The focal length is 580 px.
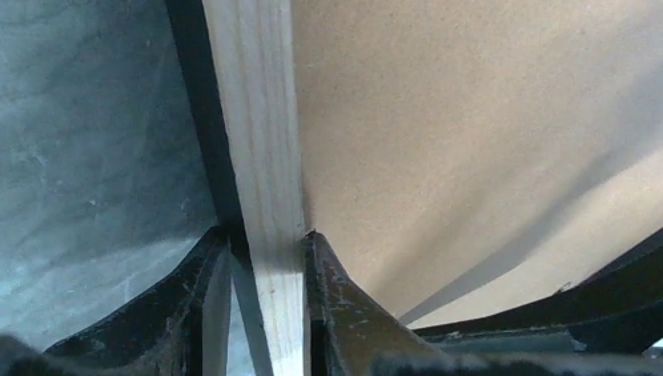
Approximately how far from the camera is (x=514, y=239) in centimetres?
27.5

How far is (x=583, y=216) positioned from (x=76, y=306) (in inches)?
10.26

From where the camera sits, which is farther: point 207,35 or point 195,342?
point 207,35

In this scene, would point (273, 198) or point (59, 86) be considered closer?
point (59, 86)

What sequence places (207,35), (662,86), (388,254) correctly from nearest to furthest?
(207,35) → (388,254) → (662,86)

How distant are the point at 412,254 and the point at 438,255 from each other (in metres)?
0.020

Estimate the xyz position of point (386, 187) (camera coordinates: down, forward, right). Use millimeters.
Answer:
(0, 179, 17)

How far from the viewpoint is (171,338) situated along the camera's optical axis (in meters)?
0.079

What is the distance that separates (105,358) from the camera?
0.229ft

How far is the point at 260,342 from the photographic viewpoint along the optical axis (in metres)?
0.184

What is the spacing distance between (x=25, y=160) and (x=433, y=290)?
0.623 ft

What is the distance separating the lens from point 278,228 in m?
0.142

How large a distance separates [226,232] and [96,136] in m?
0.039

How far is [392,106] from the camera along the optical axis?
15.4cm

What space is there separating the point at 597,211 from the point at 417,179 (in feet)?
0.579

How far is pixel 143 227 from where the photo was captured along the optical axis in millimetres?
137

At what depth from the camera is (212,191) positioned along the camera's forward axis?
14.1cm

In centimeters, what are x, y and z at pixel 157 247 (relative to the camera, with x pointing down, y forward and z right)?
(1.5, 14.5, -4.5)

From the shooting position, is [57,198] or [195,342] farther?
[57,198]

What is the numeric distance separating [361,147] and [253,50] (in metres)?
0.059

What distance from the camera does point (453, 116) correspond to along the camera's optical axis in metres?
0.175

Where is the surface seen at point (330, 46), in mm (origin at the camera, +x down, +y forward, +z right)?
(-32, 128, 0)

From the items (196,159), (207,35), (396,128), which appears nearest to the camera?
(207,35)
